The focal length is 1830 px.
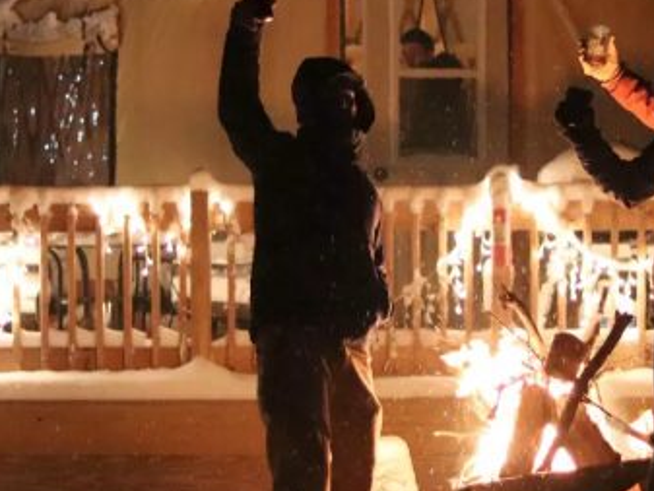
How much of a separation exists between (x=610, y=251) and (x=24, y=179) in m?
5.71

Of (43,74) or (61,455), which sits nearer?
(61,455)

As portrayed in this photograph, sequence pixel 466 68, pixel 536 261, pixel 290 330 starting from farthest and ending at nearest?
pixel 466 68 → pixel 536 261 → pixel 290 330

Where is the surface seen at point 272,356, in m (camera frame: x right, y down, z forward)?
(-0.18, 0.37, 6.16)

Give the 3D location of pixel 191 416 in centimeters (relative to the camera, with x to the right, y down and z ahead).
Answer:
(-64, 81, 880)

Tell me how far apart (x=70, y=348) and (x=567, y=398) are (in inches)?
120

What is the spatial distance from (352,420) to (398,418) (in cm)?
261

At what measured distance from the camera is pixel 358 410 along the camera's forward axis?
20.8 ft

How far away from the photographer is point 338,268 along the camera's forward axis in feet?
20.2

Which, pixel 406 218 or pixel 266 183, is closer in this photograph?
pixel 266 183

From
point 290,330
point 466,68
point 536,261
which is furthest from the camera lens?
point 466,68

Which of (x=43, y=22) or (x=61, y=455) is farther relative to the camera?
(x=43, y=22)

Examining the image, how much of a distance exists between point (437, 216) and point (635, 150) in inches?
128

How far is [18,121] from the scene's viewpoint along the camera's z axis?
1333 cm

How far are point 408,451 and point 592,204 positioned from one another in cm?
148

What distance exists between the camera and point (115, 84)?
12727 mm

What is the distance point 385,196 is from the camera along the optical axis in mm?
8853

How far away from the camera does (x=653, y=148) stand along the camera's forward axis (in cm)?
585

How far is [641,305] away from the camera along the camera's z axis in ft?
28.9

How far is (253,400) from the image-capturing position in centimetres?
871

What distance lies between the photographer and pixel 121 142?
12.7 m

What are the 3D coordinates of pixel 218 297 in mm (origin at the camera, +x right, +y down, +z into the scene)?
(-617, 297, 10526)

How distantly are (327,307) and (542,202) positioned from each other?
285 cm
